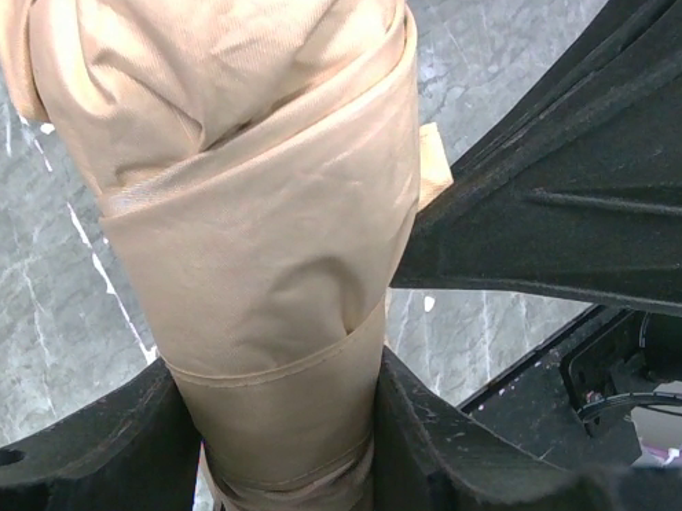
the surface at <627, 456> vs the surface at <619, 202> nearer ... surface at <619, 202>
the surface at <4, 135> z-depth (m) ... 0.277
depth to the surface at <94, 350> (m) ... 0.291
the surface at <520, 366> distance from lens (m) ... 0.436
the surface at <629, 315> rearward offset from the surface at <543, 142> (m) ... 0.351
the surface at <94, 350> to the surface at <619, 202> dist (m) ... 0.253
